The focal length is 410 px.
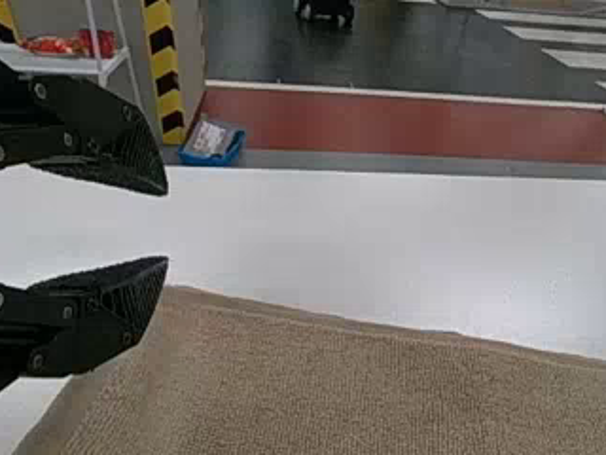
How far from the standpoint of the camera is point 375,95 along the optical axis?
9.245 ft

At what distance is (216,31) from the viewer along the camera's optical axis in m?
3.874

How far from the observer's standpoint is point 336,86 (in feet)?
9.514

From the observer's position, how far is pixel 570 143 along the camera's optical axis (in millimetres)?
2409

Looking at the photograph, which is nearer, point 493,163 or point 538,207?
point 538,207

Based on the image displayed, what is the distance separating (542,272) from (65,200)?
15.62 inches

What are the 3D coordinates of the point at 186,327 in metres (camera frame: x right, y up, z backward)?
(-0.074, -0.063, -0.260)

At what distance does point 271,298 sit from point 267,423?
8.6 cm

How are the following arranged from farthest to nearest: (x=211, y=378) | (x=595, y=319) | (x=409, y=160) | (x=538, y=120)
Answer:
(x=538, y=120) > (x=409, y=160) > (x=595, y=319) > (x=211, y=378)

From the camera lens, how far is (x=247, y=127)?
89.89 inches

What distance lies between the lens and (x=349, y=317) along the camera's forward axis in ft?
0.899

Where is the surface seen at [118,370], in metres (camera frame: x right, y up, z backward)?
(-0.104, -0.081, -0.231)

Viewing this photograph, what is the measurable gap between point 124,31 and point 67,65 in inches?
12.00

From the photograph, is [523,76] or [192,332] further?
[523,76]

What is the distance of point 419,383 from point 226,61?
10.903 ft

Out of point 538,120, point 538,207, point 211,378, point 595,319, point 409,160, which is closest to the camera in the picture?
point 211,378

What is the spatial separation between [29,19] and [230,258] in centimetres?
195.2

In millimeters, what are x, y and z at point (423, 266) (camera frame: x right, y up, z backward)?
(92, -30, -314)

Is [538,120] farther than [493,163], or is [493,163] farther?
[538,120]

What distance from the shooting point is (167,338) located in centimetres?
25.3

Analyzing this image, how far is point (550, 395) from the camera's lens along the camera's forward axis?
0.237 metres

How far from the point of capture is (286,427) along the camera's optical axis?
0.215 m

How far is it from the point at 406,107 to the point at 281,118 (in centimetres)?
86.6
